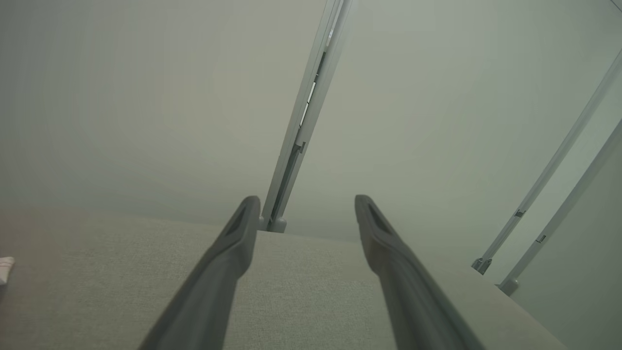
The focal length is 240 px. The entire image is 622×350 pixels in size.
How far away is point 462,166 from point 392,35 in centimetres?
51.2

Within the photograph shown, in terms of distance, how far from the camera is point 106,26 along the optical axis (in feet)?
1.531

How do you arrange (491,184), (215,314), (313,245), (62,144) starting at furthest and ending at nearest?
(491,184), (62,144), (313,245), (215,314)

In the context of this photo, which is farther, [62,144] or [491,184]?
[491,184]

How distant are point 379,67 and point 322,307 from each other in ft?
1.983

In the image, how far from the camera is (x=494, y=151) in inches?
33.19

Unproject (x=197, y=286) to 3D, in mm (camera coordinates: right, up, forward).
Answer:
(-32, -28, 65)

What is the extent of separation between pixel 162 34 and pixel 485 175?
1.082 metres

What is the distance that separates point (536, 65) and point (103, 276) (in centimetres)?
117.5

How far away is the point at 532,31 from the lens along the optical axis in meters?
0.683

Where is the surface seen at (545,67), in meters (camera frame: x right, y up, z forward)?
(0.767, 0.384, 0.742)

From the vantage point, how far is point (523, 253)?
3.209 feet

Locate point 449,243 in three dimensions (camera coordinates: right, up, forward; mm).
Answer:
(583, -250, 1002)

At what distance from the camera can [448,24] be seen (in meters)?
0.632

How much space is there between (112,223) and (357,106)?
0.611 metres

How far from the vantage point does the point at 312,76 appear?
2.014ft

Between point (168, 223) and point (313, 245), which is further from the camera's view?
point (313, 245)

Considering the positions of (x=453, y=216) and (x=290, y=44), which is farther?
(x=453, y=216)

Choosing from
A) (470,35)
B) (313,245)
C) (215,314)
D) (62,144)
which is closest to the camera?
(215,314)

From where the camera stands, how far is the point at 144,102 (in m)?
0.542

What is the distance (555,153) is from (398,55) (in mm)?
811

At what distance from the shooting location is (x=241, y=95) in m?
0.587

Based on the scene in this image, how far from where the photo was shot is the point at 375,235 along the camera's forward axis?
0.263 feet
